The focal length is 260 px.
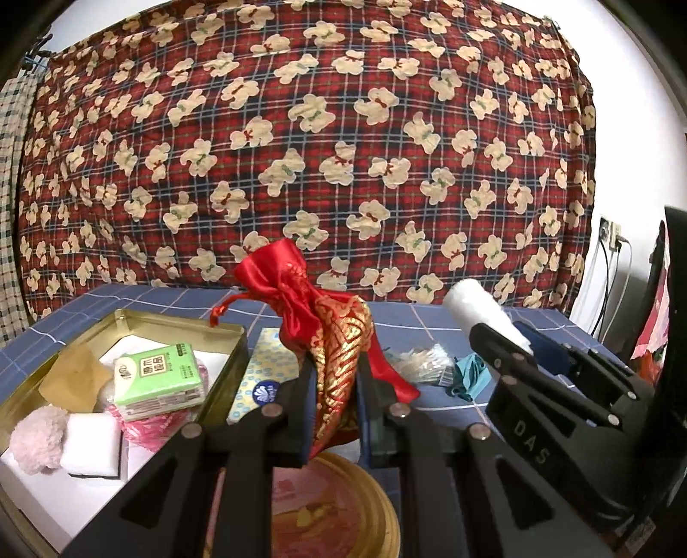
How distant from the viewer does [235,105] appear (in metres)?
0.34

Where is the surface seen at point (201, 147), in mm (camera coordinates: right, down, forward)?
(-232, -253, 360)

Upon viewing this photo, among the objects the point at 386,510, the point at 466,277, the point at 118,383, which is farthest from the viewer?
the point at 466,277

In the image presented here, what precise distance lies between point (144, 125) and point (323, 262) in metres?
0.46

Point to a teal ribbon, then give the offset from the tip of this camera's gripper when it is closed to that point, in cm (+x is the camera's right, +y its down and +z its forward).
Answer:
(470,371), offset (14.7, 5.0, 11.9)

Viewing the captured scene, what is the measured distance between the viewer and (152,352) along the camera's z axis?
156 millimetres

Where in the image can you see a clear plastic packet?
(423, 361)

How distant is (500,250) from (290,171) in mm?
444

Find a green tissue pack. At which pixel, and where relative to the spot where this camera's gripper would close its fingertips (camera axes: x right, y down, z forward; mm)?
(161, 380), offset (-113, 22, 6)

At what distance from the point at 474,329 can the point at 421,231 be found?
352 mm

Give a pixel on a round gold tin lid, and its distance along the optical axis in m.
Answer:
(326, 511), 0.092 m

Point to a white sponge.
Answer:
(90, 444)

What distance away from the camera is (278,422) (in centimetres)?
7.2

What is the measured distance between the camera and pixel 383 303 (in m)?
0.49

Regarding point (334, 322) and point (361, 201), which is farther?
point (361, 201)

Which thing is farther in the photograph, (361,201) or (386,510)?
(361,201)

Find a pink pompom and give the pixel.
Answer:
(37, 438)

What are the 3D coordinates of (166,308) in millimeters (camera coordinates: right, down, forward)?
(-290, 26, 383)

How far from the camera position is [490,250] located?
1.553 ft

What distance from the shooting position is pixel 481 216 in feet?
1.48

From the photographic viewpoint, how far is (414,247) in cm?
47.2

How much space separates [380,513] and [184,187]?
1.655 feet

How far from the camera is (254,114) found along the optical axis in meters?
0.35
